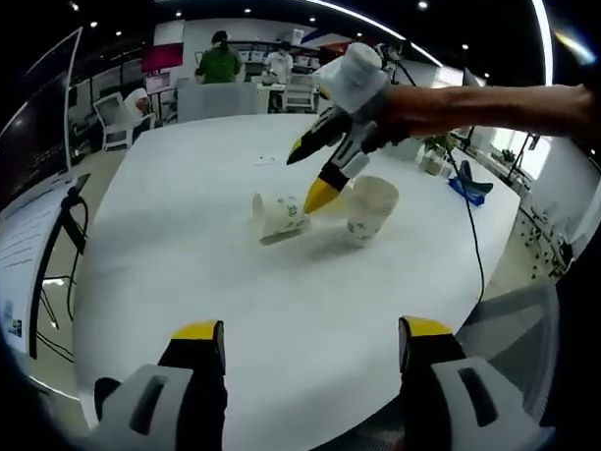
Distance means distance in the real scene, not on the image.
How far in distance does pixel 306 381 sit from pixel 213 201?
36.7 cm

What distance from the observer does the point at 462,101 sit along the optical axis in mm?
160

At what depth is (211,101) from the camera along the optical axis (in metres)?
0.878

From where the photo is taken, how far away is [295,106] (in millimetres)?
2781

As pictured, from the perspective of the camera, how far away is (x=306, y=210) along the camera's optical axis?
261mm

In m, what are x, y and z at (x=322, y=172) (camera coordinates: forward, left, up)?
(0.245, -0.026, 0.064)

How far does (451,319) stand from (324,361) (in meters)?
0.231

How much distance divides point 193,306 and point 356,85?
330 millimetres

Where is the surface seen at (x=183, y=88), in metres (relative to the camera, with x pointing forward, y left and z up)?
(0.769, 0.613, 0.697)

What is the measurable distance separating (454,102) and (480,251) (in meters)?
0.439

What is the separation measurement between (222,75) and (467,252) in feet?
8.681

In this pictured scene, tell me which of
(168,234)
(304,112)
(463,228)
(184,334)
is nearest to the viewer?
(184,334)

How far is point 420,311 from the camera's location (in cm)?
27.0

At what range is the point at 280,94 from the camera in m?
2.688

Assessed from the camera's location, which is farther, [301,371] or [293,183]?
[293,183]

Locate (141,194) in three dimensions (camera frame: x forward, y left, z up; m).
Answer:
(0.399, 0.392, 0.077)

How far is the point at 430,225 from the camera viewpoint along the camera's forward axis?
44.7cm

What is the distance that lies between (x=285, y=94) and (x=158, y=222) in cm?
296.8

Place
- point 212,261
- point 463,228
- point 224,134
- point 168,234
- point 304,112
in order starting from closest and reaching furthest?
1. point 212,261
2. point 168,234
3. point 463,228
4. point 224,134
5. point 304,112

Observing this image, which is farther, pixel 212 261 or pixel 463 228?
pixel 463 228

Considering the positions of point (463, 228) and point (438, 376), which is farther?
point (463, 228)

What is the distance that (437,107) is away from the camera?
177 mm

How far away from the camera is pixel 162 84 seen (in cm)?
182.5
